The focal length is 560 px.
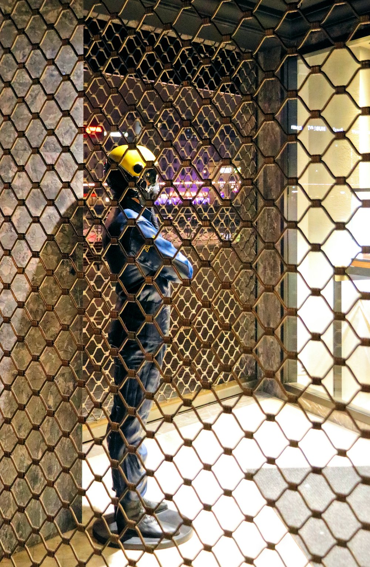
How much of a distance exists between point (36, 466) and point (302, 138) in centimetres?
282

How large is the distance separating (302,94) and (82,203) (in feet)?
8.96

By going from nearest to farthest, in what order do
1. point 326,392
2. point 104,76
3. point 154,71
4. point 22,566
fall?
point 326,392 < point 104,76 < point 22,566 < point 154,71

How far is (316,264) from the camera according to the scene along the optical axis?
388cm

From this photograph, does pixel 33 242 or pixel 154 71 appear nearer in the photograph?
pixel 33 242

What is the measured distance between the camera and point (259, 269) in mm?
4367

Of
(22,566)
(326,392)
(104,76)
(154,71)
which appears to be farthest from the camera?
(154,71)

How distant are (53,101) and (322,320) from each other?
2.39 meters

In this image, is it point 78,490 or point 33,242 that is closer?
point 78,490

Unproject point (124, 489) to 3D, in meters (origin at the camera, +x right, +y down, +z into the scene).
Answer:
(-0.26, 0.89, 2.42)

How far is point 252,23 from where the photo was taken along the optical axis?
3.71 meters

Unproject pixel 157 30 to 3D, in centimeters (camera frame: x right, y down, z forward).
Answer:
(-18, -167, 369)

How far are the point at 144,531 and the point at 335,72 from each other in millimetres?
2951

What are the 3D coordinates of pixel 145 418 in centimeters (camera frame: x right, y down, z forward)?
(-17, 59, 245)

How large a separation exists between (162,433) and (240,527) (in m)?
1.25

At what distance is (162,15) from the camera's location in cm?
331

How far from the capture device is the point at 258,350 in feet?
14.6

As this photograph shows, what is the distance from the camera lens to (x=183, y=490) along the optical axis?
2994 millimetres

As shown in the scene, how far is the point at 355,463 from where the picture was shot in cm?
322

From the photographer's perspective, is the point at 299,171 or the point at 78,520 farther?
the point at 299,171

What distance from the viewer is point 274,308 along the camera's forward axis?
4277 mm

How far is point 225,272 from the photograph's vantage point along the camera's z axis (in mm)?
4312

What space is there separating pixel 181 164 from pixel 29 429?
1.46 metres
